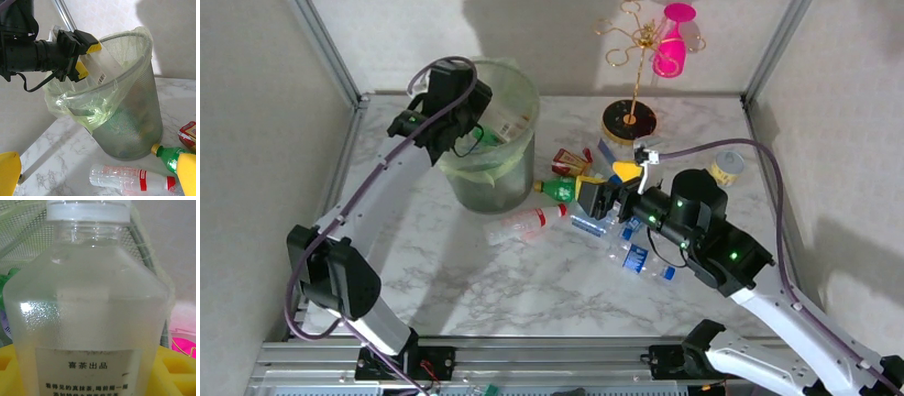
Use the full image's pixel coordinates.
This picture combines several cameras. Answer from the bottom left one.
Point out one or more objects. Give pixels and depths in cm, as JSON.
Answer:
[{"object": "bottle", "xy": [87, 318], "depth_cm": 5.2}, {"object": "matt paper label", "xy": [87, 375], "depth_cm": 5.5}]

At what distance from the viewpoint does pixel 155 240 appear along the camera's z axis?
35.9 cm

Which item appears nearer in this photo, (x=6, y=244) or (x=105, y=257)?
(x=105, y=257)

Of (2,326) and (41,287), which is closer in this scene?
(41,287)

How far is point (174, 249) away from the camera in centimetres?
36.0

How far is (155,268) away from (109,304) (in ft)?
0.448

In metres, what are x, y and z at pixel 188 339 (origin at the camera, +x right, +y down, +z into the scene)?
(0.285, 0.132, 0.548)

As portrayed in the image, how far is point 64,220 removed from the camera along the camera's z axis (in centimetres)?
6.5

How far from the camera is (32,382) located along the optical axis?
55 millimetres

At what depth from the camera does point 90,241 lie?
0.218ft

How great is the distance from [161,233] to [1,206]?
30.8cm

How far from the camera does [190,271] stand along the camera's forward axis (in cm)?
38.4

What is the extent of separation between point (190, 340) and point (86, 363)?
1.916 feet

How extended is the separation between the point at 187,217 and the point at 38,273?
13.15 inches

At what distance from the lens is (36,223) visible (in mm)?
151

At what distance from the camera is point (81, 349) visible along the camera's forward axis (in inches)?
2.09

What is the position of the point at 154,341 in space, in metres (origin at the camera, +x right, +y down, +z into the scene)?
(0.020, 0.016, 0.063)

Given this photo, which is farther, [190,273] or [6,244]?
[190,273]
